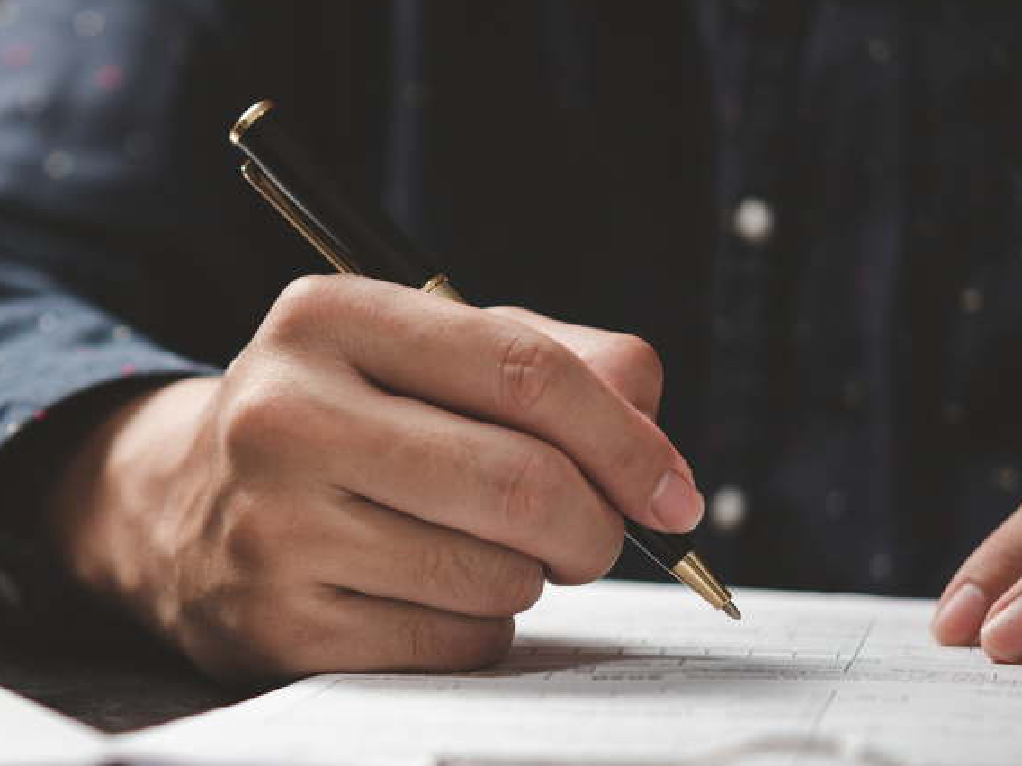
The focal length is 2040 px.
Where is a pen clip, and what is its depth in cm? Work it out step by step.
Position in the image: (297, 218)
Opposite edges: (243, 162), (353, 274)
Size in pixels = √((353 - 243)² + (274 - 162)²) = 157 px
Real size ≈ 3.1 cm
Depth = focal length × real size / size in pixels = 2040 × 3.1 / 157 = 40.3 cm
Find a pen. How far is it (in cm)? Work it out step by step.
Position in the image: (402, 265)
Opposite edges: (240, 121), (736, 617)
Size in pixels = √((736 - 240)² + (617 - 121)²) = 701 px
Real size ≈ 13.7 cm
Depth = focal length × real size / size in pixels = 2040 × 13.7 / 701 = 39.9 cm
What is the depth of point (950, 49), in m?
0.576
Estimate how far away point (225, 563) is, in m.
0.379
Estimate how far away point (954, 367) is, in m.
0.579
